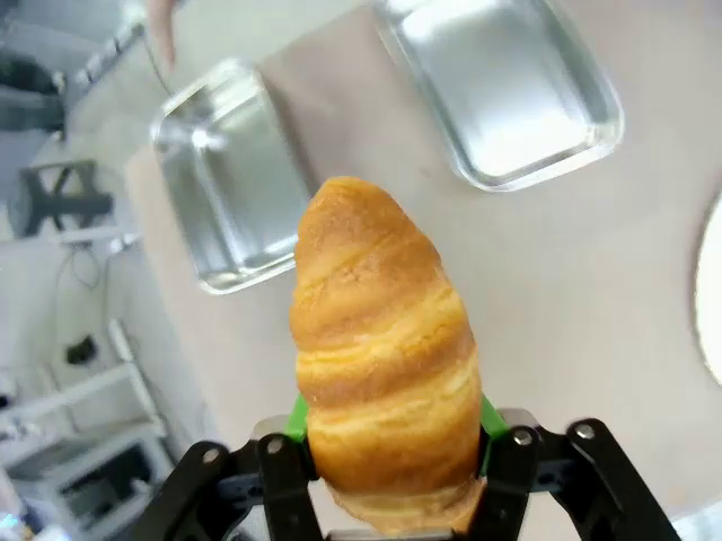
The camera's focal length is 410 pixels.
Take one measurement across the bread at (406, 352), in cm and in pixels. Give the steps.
Actual span: about 4.8 cm
Edge pixels: (296, 366), (475, 344)
Span in pixels = sqrt((475 - 296)^2 + (366 - 344)^2) = 180 px
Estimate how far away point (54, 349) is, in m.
1.930
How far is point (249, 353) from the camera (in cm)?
40.6
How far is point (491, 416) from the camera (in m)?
0.111
